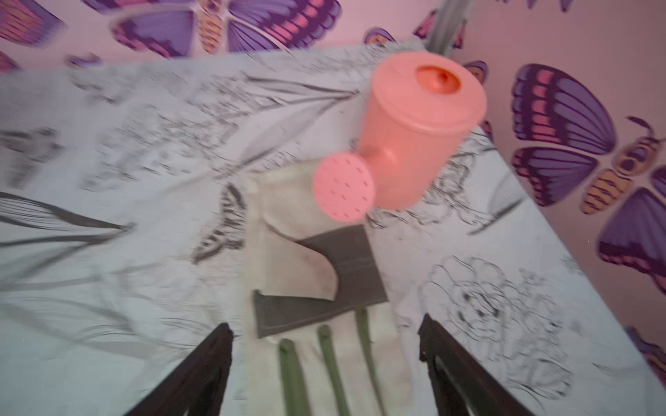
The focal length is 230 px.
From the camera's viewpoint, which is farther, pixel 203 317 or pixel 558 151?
pixel 558 151

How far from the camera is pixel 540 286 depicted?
0.242 metres

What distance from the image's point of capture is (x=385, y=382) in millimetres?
191

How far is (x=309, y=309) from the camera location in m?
0.212

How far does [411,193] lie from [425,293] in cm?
9.4

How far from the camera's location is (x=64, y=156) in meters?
0.279

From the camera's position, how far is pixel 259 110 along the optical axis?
1.102 ft

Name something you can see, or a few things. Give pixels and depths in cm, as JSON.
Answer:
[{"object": "beige glove", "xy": [295, 259], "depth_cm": 23.0}, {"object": "pink watering can", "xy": [415, 126], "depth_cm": 17.4}]

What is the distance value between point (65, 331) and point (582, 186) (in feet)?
1.786

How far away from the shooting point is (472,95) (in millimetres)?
191

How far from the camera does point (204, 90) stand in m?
0.347

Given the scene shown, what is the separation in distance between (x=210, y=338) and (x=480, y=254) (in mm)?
269

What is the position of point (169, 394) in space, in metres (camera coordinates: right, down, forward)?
(-0.041, 0.047, 0.062)

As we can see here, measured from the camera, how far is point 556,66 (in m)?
0.285

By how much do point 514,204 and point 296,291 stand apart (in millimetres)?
278

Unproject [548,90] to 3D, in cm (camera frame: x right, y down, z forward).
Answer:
(28.2, -13.3, 29.7)

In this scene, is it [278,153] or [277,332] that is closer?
[277,332]

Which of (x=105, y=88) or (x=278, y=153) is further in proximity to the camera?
(x=105, y=88)
